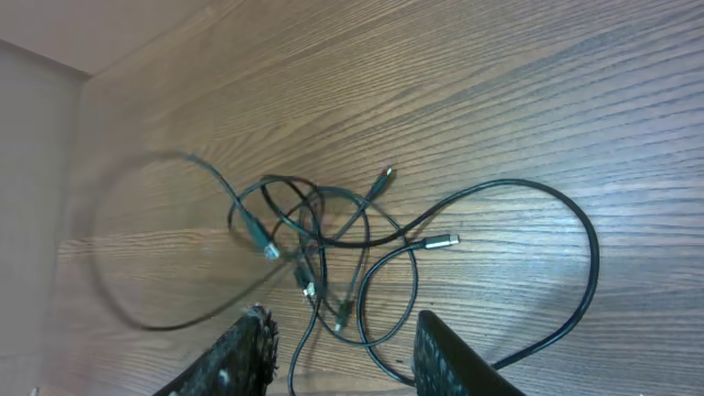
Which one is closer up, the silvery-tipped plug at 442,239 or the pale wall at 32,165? The silvery-tipped plug
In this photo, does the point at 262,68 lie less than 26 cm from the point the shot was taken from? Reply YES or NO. NO
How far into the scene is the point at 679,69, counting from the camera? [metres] 0.249 m
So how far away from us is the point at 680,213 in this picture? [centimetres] 23.6 cm
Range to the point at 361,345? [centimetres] 34.6 cm
